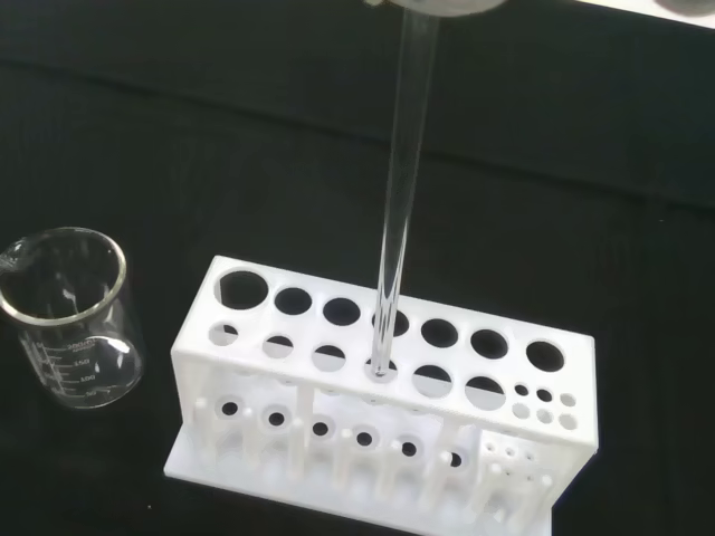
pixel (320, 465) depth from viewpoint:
16.6 inches
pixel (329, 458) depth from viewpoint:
16.8 inches
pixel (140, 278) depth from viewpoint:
19.9 inches
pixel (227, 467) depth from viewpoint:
16.3 inches
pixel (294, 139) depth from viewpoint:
24.7 inches
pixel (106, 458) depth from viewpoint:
16.3 inches
